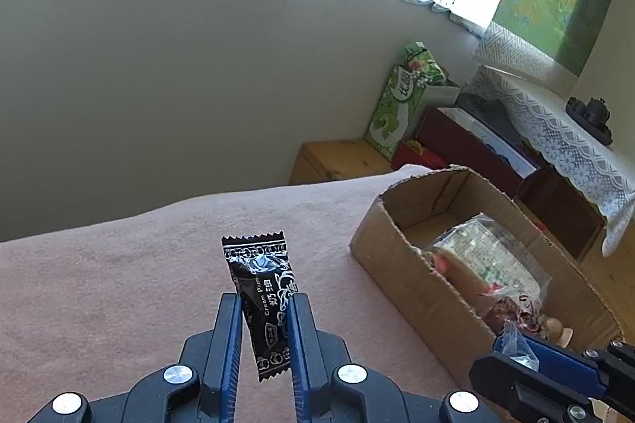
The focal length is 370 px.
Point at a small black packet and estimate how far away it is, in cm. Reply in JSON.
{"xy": [259, 267], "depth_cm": 12.7}
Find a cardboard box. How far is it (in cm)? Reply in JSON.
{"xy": [414, 211], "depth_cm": 33.1}
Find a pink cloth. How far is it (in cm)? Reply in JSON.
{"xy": [101, 288], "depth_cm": 22.7}
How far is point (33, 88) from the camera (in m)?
0.478
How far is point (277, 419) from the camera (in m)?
0.190
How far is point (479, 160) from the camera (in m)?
0.752
